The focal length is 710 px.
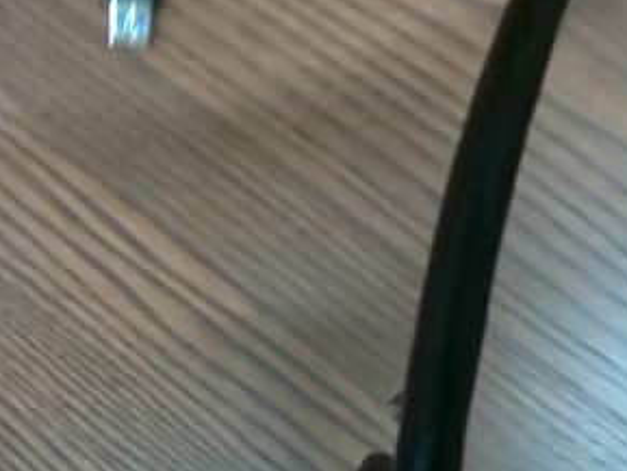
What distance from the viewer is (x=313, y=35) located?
0.225m

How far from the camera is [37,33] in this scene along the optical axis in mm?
245

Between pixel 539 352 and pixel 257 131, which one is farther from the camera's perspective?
pixel 257 131

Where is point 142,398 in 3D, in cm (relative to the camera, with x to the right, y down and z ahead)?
(-5.2, 5.0, 22.7)

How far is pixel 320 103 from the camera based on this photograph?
8.76 inches

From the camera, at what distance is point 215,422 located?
0.221 meters

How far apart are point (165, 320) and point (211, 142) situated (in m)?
0.057

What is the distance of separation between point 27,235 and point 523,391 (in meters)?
0.163

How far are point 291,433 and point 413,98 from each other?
108mm

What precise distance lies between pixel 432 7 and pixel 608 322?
11.0 cm

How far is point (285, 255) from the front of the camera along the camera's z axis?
221 millimetres

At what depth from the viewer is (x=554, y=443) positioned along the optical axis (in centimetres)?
19.8

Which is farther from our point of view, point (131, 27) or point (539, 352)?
point (131, 27)

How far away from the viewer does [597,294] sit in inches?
7.84

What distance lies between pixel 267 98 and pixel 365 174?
0.130ft

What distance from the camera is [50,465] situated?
9.09 inches

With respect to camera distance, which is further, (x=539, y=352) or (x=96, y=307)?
(x=96, y=307)

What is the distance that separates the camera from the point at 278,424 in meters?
0.217

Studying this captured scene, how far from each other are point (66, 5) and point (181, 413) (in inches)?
5.39

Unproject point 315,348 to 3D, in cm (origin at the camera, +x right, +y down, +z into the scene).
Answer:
(0.1, 3.4, 21.6)

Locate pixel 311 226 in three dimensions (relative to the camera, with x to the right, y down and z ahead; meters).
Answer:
(0.000, -0.003, 0.220)
